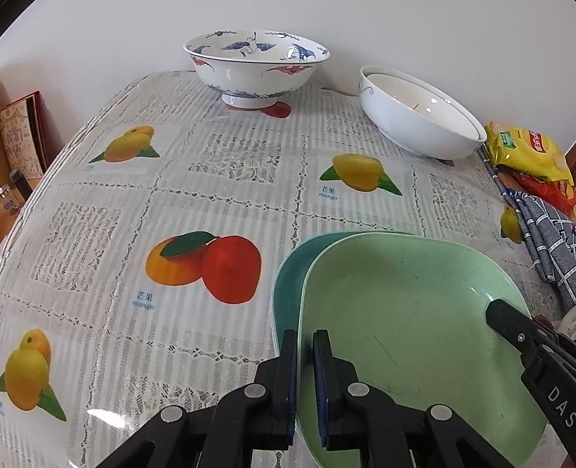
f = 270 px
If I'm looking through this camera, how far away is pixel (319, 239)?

About 16.0 centimetres.

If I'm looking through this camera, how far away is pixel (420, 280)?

About 15.6 centimetres.

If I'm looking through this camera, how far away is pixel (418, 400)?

About 11.4 centimetres.

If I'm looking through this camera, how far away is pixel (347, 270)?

About 14.8 centimetres.

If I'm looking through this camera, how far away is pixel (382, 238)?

About 15.0 centimetres.

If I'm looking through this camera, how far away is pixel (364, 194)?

About 24.7 centimetres.

